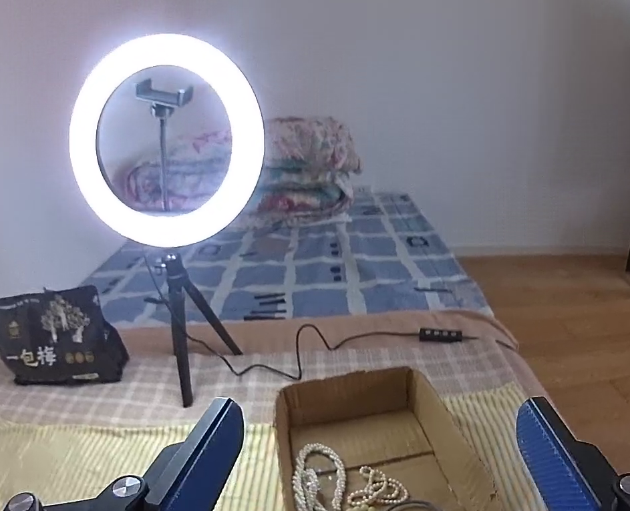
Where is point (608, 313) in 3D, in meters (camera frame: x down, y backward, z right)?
(0.199, -1.224, 1.075)

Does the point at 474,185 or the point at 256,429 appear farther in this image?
the point at 474,185

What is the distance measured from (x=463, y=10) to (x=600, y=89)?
746 millimetres

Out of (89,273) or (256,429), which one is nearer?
(256,429)

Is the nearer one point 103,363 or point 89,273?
point 103,363

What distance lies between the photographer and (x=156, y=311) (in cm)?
79.7

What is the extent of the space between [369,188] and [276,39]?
75.2 cm

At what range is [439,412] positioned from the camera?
39.8 centimetres

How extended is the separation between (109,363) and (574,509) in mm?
631

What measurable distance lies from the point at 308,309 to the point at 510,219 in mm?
1341

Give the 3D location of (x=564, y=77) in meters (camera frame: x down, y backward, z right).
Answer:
(-0.833, -1.463, 1.063)

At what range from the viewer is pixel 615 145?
1.546 metres

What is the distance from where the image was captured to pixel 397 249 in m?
1.079

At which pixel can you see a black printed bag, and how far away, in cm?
[55, 335], 54.9 cm

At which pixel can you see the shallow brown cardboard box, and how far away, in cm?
(389, 489), 36.2 cm

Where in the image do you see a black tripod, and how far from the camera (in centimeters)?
(178, 319), 53.3 centimeters

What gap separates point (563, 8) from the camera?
4.389 feet

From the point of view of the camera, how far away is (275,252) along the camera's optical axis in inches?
43.14

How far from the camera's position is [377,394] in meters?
0.463

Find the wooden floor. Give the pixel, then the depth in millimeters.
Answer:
(622, 329), 1122 millimeters

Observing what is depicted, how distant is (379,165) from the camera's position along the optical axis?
1.690 meters
